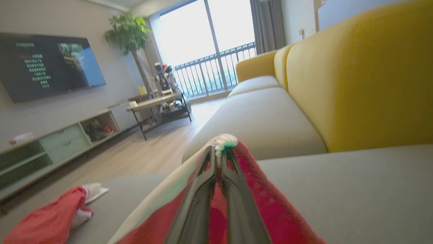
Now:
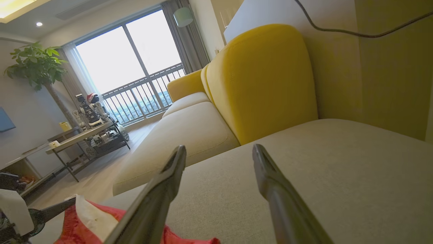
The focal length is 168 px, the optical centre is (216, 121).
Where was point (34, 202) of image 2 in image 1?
[112, 147]
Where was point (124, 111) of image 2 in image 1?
[190, 85]
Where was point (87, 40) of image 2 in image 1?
[169, 12]
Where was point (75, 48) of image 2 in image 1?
[159, 18]
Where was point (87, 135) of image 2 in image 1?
[159, 101]
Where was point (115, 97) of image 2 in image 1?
[185, 69]
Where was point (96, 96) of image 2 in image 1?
[170, 67]
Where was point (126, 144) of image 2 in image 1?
[188, 116]
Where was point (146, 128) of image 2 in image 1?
[207, 105]
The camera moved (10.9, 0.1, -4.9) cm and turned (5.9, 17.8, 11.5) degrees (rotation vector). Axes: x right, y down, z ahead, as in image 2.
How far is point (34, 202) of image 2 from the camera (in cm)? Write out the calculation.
Match in image 1: (112, 147)
Lens distortion: too large to triangulate
Depth by eye ~ 173.3 cm
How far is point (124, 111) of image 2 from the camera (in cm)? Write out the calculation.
Match in image 1: (190, 85)
Lens distortion: small
Without the rotation = (190, 85) rotated by (-5.9, -17.8, -11.5) degrees = (127, 112)
Shift in x = 127 - 124 = 3 px, too small to triangulate
Depth by eye ~ 338.1 cm
